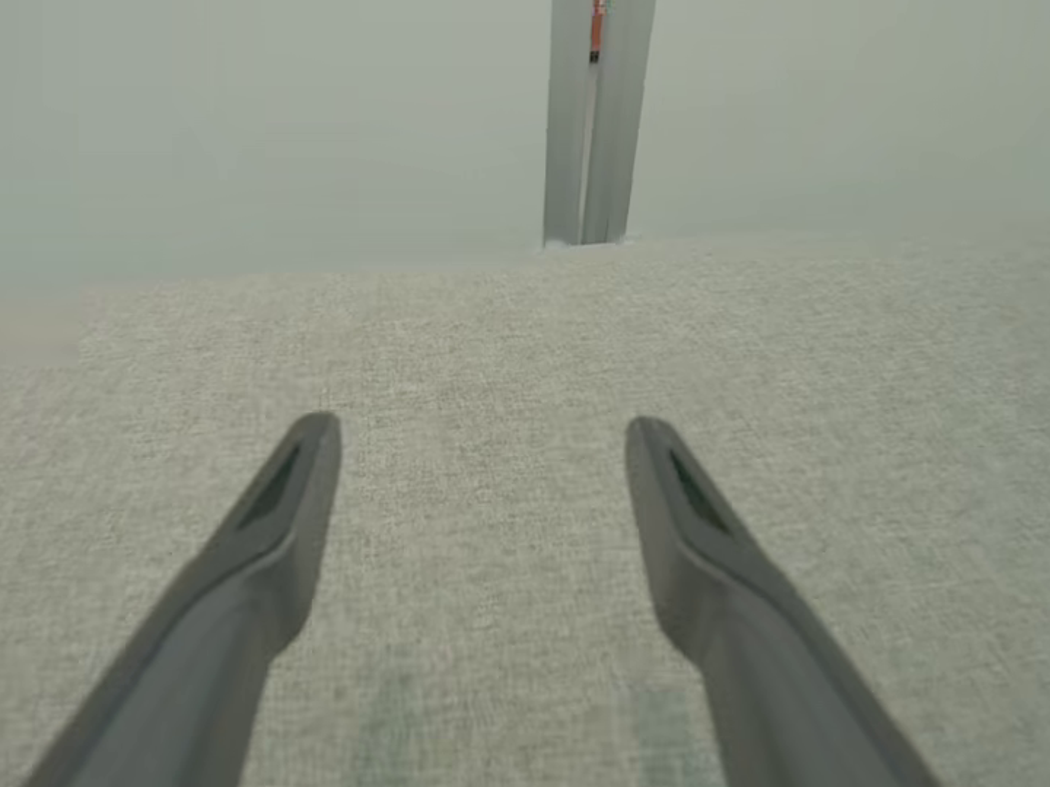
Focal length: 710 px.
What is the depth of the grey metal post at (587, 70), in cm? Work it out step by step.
Real size ≈ 7.8 cm
Endpoints: (549, 68), (646, 74)
Size in pixels = √((646 − 549)² + (74 − 68)²) = 97 px
Depth = focal length × real size ÷ size in pixels = 710 × 7.8 ÷ 97 = 57.1 cm
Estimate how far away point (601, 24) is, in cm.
53.5
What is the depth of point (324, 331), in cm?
25.1
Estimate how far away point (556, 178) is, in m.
0.60
